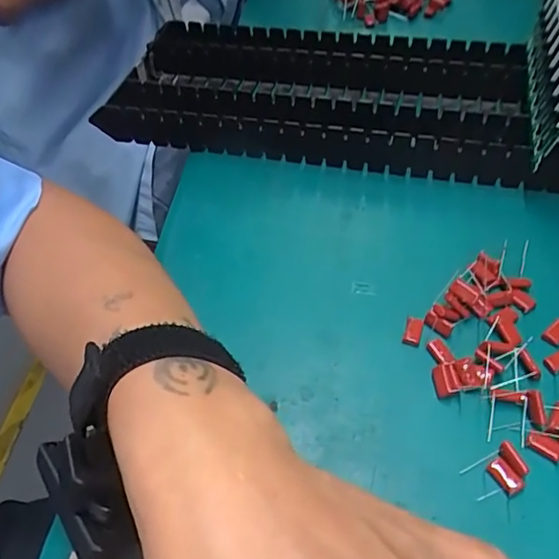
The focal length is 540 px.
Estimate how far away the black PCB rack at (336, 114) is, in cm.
42.2
